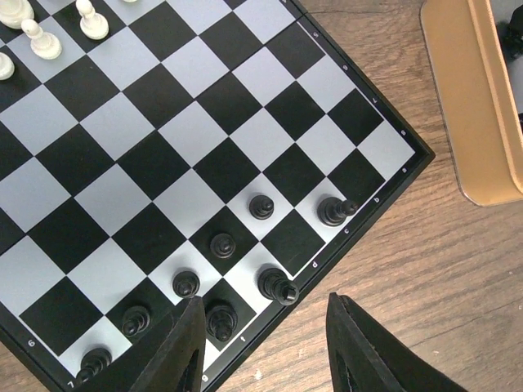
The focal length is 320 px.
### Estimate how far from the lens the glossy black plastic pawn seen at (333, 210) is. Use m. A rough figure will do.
0.20 meters, roughly.

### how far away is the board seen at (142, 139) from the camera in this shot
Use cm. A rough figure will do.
20 centimeters from the camera.

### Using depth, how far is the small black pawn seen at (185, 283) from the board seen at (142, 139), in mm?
It's about 92 millimeters.

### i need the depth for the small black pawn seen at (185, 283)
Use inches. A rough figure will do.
Somewhere near 7 inches.

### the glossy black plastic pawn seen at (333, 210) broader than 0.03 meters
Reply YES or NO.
NO

